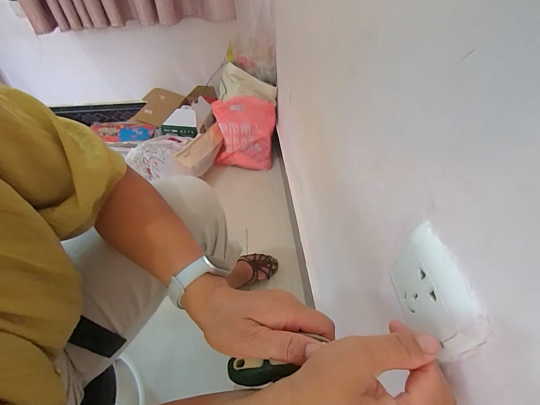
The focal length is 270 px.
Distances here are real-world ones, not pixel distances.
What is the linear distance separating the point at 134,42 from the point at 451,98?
3.935ft

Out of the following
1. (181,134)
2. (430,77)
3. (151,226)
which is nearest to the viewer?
(151,226)

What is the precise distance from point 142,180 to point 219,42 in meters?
0.956

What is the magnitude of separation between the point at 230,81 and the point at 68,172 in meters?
0.942

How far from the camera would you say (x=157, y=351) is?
0.604 meters

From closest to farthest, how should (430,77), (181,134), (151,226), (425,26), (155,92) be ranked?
(151,226) < (425,26) < (430,77) < (181,134) < (155,92)

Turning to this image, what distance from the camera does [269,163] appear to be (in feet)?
3.672

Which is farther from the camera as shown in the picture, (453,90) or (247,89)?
(247,89)

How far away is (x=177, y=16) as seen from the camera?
917 millimetres

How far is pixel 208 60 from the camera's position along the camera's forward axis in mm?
1131

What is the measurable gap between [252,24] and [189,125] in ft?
1.406

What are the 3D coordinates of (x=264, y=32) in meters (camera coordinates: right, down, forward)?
(-0.021, -0.607, 0.951)

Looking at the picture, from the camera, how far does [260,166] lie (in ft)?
3.607

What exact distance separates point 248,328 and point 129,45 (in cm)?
129.0

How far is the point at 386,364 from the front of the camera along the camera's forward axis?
0.168m

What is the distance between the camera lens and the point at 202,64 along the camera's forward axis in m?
1.147

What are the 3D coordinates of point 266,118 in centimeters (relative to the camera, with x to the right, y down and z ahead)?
(-1.4, -35.6, 113.5)

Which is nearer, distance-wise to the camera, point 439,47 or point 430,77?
point 439,47

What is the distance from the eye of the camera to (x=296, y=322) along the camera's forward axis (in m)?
0.216

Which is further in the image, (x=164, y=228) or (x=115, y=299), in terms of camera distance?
(x=115, y=299)

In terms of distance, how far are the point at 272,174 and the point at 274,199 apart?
12.7cm

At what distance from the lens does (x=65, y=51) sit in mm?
1068

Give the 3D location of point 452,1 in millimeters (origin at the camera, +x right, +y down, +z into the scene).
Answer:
(420, -464, 615)
